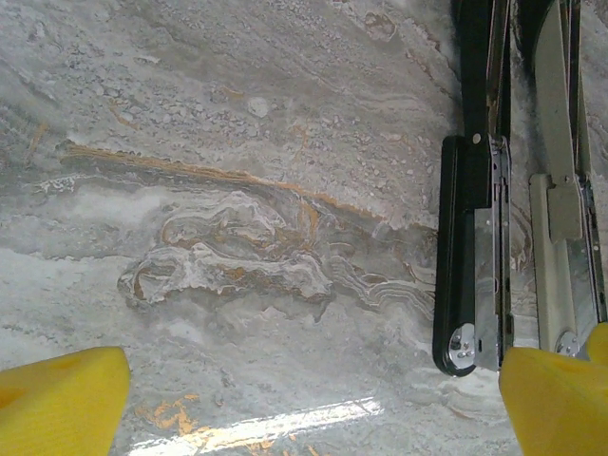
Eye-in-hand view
Which one is closer to the lens, the spot at pixel [178, 173] or the spot at pixel [438, 411], in this image? spot at pixel [178, 173]
If you measured from the camera, would the spot at pixel [304, 97] or the spot at pixel [569, 385] be closer? spot at pixel [569, 385]
Out of the spot at pixel [456, 173] and the spot at pixel [246, 35], which one is the farther away? spot at pixel [456, 173]
Q: distance between the spot at pixel [456, 173] and the spot at pixel [438, 411] (m)? Digits only. 0.153
Can you tell how far the spot at pixel [157, 266] is from the camera (m)? Digits only. 0.170
Kindly provide the distance between the spot at pixel [569, 385] and the spot at pixel [178, 173]. In m, please. Digits only. 0.161
How far from the spot at pixel [157, 266] is the spot at pixel [304, 97] (m)? Digits only. 0.114
